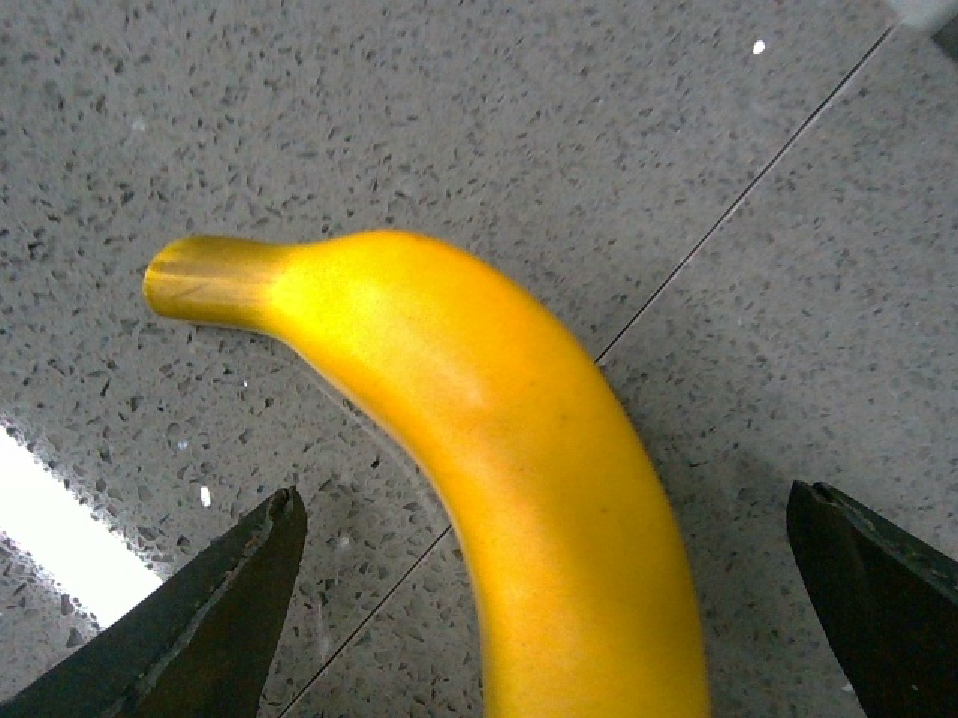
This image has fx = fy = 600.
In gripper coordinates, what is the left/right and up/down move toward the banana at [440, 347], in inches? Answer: left by 0.6, up by 0.9
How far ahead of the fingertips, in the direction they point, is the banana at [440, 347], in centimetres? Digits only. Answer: 1.0
